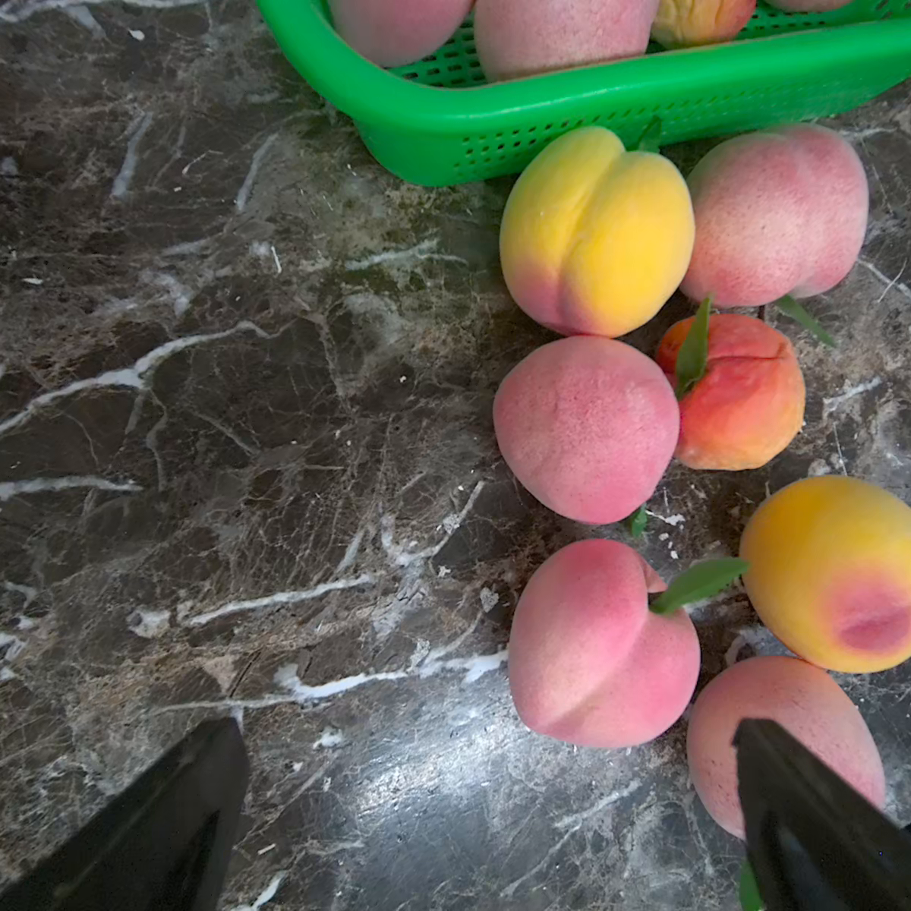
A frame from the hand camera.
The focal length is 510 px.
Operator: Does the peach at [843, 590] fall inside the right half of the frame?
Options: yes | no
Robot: yes
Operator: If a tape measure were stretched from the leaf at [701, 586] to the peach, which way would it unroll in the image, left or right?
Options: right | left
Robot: right
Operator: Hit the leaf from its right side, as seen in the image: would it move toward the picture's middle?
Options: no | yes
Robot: yes
